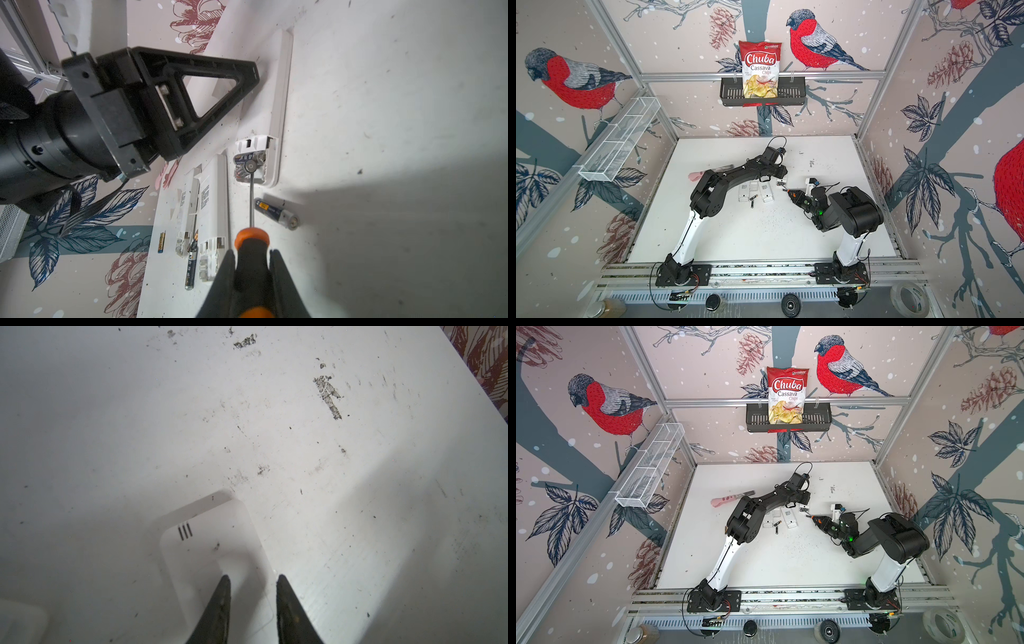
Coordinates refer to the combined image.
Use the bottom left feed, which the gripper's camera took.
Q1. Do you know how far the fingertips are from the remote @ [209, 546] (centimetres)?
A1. 3.0 cm

